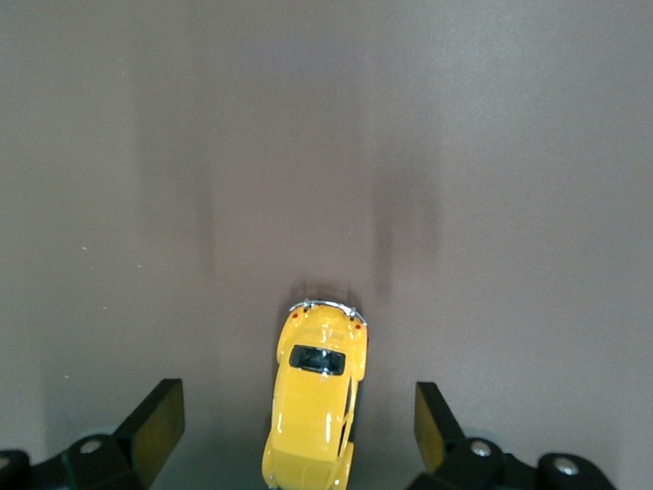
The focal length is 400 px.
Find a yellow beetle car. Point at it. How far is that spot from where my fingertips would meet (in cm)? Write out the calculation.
Where the fingertips would meet: at (303, 390), depth ≈ 16.4 cm
Yellow beetle car: at (322, 341), depth ≈ 18.3 cm
Ahead = object depth - fingertip depth = 18.3 - 16.4 = 1.9 cm
Right of the fingertips ≈ 0.8 cm
Down from the fingertips ≈ -1.6 cm
Distance = √(ahead² + right² + down²) = √(1.9² + 0.8² + (-1.6)²) = 2.6 cm
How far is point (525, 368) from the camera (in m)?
0.198
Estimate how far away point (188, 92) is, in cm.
20.4
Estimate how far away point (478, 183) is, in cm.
19.1
